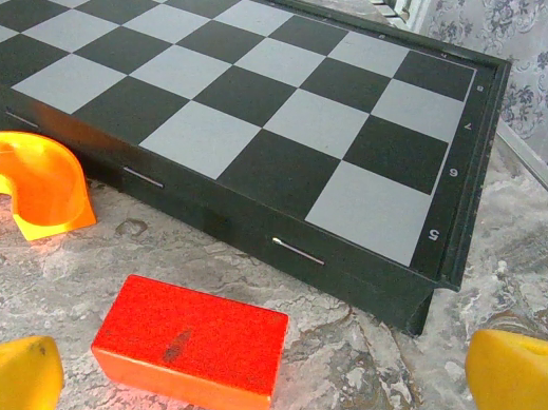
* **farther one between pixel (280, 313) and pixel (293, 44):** Pixel (293, 44)
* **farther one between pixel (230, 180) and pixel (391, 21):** Pixel (391, 21)
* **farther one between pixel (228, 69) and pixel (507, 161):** Pixel (507, 161)
